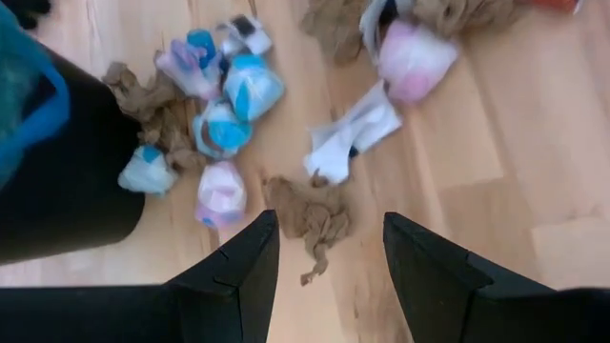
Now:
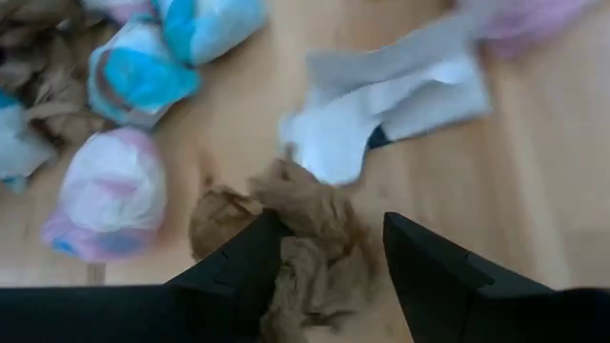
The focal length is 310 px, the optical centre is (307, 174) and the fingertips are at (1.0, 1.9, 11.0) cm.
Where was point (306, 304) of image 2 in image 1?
[319, 234]
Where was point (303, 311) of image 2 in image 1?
[318, 237]
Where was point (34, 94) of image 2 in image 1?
[168, 146]
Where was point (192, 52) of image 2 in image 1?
[248, 117]
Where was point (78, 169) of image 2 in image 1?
[206, 185]
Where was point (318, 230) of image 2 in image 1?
[327, 204]
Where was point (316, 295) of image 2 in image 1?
[324, 230]
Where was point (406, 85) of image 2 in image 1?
[359, 126]
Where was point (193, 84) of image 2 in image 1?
[250, 132]
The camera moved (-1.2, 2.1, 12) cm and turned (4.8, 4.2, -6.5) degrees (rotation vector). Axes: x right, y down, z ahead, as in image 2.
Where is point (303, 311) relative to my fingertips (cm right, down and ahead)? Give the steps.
Match in image 1: (318, 237)
Lens distortion: small
Without the rotation = (318, 237) rotated by (-4.8, -4.2, 6.5) degrees = (286, 264)
Parallax in y = 264 - 311 = -47 px
Pixels from centre = 264 - 174 = 90 px
Depth = (focal length * move down - pixels from centre * move ahead) / parallax = (310 * 2.1 - 90 * 12) / (-47) = (651 - 1080) / (-47) = -429 / (-47) = 9.1 cm
Right of the camera = (x - centre x) * depth / focal length = (303 - 307) * 9.1 / 310 = -0.1 cm
Down from the camera = (y - centre y) * depth / focal length = (311 - 174) * 9.1 / 310 = 4.0 cm
Offset = (right, down, depth) - fingertips = (-0.1, 4.0, 9.1) - (1.0, 1.9, 11.0) = (-1.1, 2.1, -1.9) cm
Would the fingertips close on that exact spot? maybe
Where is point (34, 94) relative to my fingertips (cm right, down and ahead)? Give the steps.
Match in image 1: (168, 146)
Lens distortion: small
Without the rotation = (168, 146) rotated by (-4.8, -4.2, 6.5) degrees = (144, 154)
Parallax in x = 144 - 34 = 110 px
Pixels from centre = 144 - 307 = -163 px
Depth = (focal length * move right - pixels from centre * move ahead) / parallax = (310 * (-1.2) - (-163) * 12) / 110 = (-372 - (-1956)) / 110 = 1584 / 110 = 14.4 cm
Right of the camera ≈ -12.9 cm
Down from the camera ≈ -3.8 cm
Offset = (right, down, depth) - fingertips = (-12.9, -3.8, 14.4) - (1.0, 1.9, 11.0) = (-13.9, -5.7, 3.4) cm
Would the fingertips close on that exact spot? no
